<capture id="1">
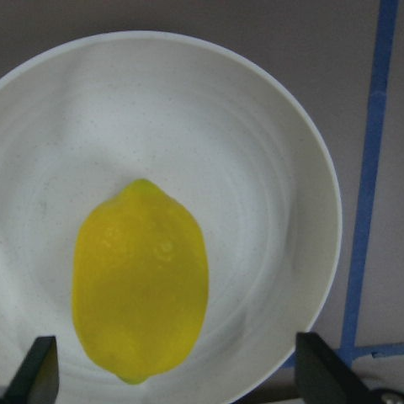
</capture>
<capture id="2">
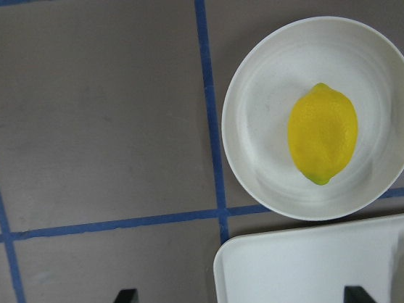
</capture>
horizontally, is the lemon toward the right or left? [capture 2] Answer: right
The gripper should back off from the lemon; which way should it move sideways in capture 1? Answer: right
